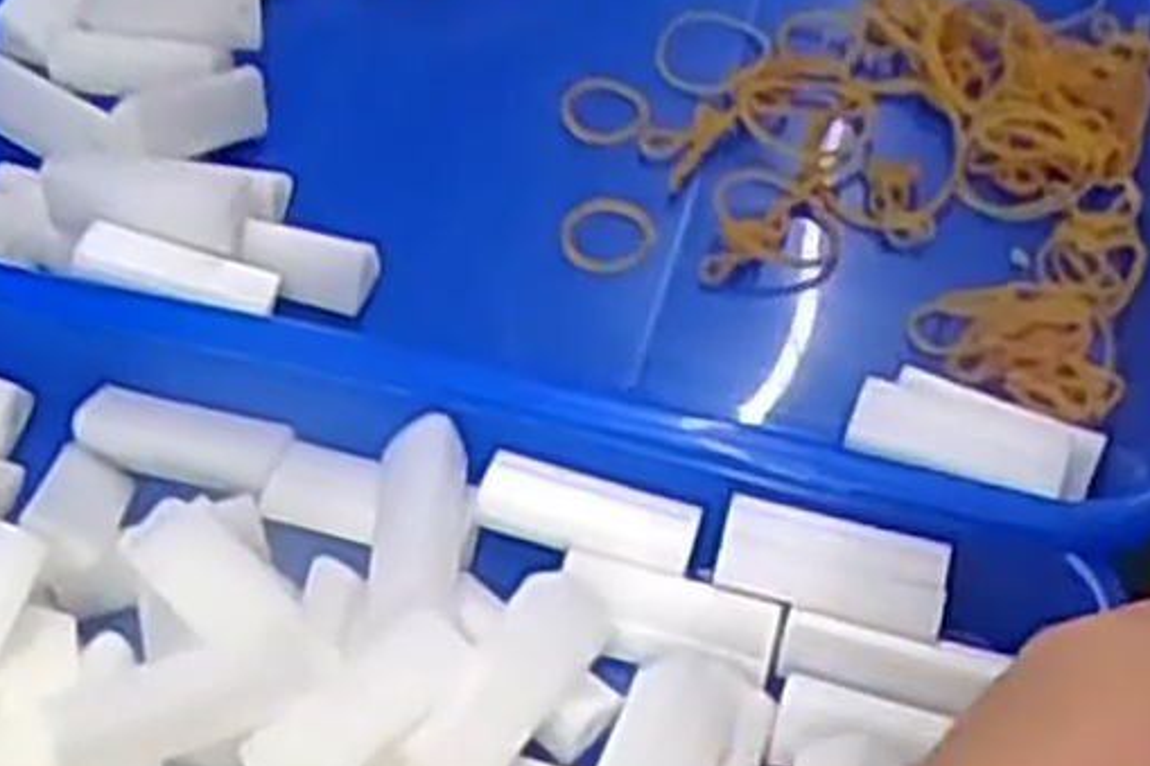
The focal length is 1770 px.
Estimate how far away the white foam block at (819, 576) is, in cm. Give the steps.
Edge pixels: (719, 543), (946, 599)
Real span ≈ 4.8 cm
Span in the image = √((946 − 719)² + (599 − 543)²) = 234 px
Depth = focal length × real span / span in the image = 1770 × 4.8 / 234 = 36.3 cm
